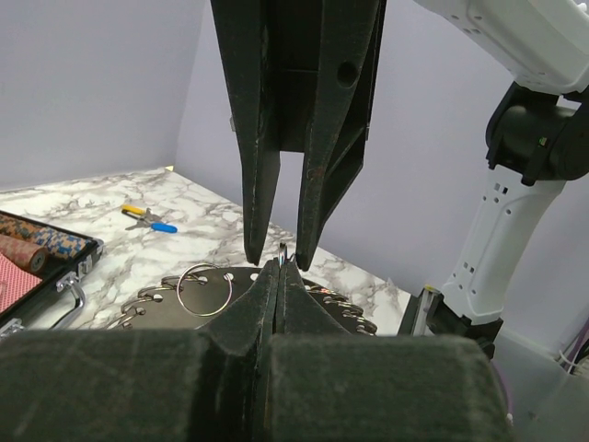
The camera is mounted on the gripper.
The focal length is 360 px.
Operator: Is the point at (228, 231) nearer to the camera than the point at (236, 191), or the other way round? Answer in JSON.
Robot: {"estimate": "point at (228, 231)"}
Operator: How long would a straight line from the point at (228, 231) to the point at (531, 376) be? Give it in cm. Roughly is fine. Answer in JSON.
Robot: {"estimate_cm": 63}
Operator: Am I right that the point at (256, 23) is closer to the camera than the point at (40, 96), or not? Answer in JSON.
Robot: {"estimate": true}
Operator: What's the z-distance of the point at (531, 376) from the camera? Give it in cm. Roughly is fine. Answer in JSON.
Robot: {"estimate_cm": 63}
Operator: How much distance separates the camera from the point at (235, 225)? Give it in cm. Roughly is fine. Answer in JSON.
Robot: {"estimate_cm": 80}
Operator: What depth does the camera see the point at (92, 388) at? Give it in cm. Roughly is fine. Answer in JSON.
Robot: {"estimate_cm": 3}
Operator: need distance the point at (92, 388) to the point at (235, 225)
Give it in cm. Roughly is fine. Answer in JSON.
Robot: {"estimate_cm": 78}
